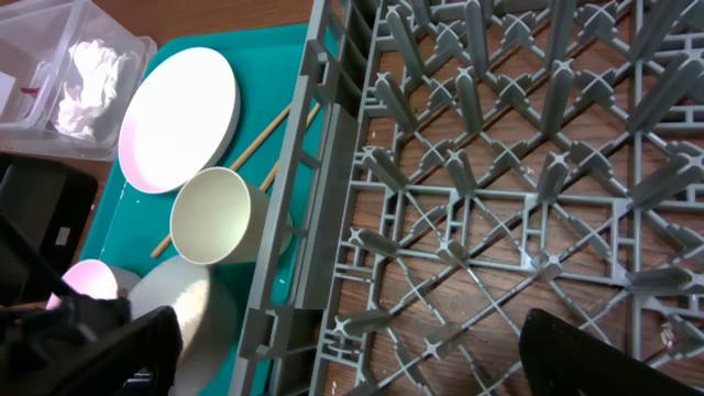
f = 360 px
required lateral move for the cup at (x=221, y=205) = left
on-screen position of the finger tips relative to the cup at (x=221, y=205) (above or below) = below
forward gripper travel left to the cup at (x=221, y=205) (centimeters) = 18.7
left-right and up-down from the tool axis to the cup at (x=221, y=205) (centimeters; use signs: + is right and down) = (-10.4, 5.5)
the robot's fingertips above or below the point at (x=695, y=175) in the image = below
